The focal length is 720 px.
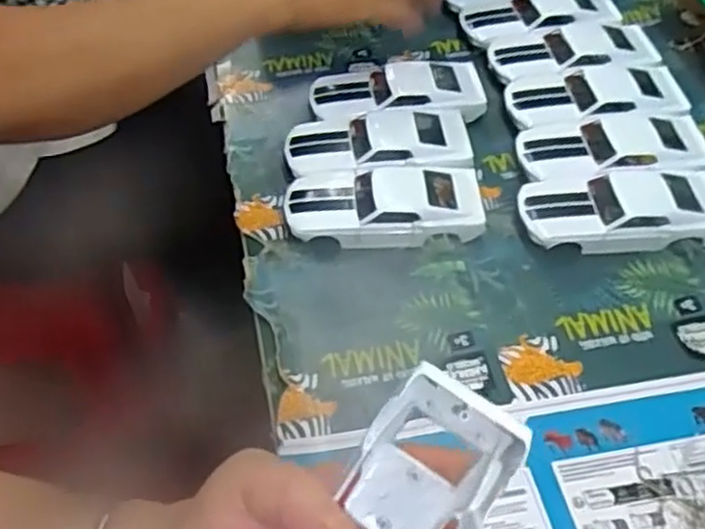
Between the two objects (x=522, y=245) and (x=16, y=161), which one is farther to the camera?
(x=16, y=161)

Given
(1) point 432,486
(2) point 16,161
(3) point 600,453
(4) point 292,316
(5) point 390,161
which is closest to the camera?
(1) point 432,486

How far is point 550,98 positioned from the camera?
544 millimetres

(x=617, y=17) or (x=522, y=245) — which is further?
(x=617, y=17)

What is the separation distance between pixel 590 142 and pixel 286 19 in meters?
0.23

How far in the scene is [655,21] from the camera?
61.8 centimetres

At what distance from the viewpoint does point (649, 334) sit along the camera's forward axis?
1.484 feet

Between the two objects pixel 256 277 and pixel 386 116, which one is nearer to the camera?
pixel 256 277

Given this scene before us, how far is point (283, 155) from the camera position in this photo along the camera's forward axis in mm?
511

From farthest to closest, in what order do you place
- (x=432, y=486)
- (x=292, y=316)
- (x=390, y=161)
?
(x=390, y=161) → (x=292, y=316) → (x=432, y=486)

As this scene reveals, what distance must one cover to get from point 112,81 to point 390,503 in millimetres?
279

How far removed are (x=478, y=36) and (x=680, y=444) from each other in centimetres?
34.9

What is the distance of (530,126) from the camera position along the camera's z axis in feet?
1.74

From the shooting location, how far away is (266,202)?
0.50 metres

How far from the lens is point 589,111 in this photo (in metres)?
0.53

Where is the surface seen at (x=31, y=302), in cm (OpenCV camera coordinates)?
(-35.3, 4.1, 77.2)

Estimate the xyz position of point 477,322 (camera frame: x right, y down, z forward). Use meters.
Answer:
(0.076, 0.035, 0.452)

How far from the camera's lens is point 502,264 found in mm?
479

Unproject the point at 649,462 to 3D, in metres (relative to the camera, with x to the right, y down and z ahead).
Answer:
(0.158, 0.104, 0.404)

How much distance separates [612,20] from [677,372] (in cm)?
31.8

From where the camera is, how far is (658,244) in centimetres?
47.9

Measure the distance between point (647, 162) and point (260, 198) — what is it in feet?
0.88

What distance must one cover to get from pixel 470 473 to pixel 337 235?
20.9cm
